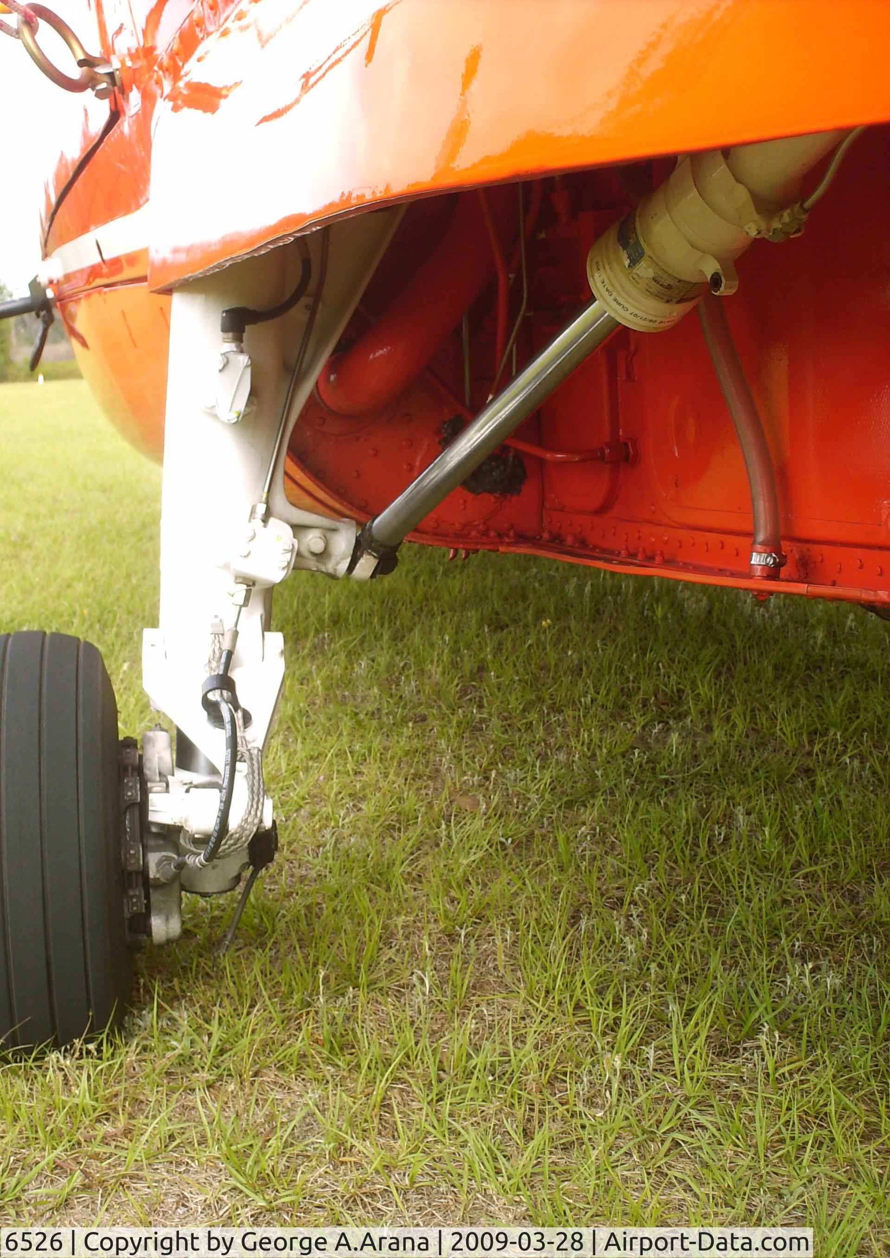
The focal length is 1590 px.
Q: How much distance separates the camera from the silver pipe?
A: From the viewpoint of this photo, the silver pipe is 1.56 m away.
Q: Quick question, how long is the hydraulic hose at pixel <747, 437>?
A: At full length, the hydraulic hose at pixel <747, 437> measures close to 0.29 m.
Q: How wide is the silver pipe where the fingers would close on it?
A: For the silver pipe, the width is 0.03 m.
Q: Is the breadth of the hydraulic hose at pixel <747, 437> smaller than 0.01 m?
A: No
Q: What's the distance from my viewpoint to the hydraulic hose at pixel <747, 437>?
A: The distance from the camera to the hydraulic hose at pixel <747, 437> is 1.59 m.
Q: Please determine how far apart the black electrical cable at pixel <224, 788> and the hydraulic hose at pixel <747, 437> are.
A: A string stretched from the black electrical cable at pixel <224, 788> to the hydraulic hose at pixel <747, 437> would measure 0.62 m.
